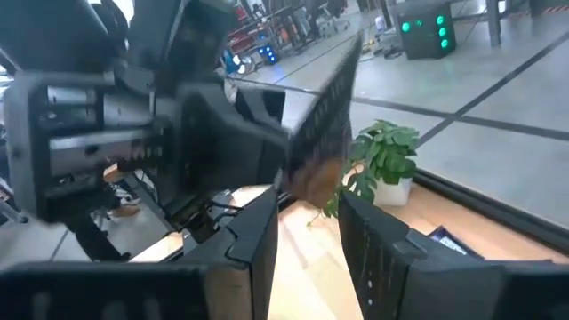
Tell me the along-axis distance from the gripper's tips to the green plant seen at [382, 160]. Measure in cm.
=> 27.7
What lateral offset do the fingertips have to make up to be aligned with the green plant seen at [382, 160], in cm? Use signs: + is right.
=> 12.5
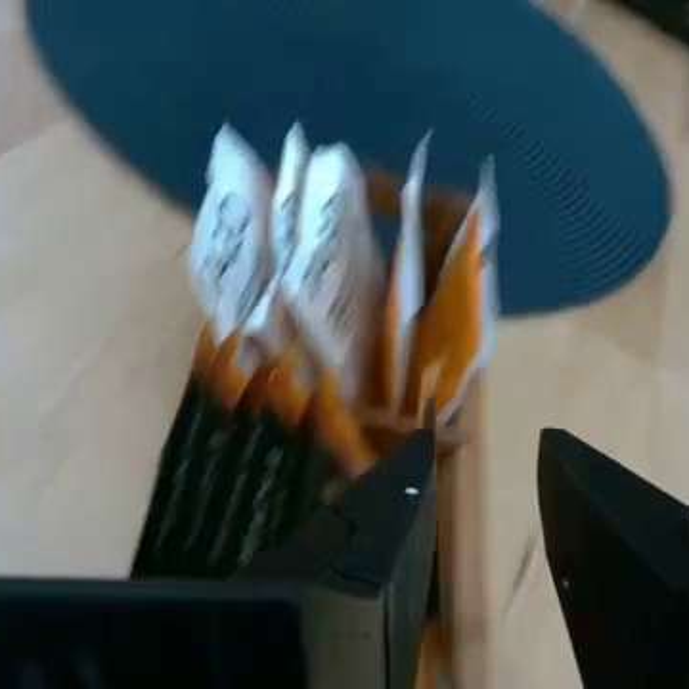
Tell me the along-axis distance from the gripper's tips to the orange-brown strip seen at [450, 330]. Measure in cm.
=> 5.7
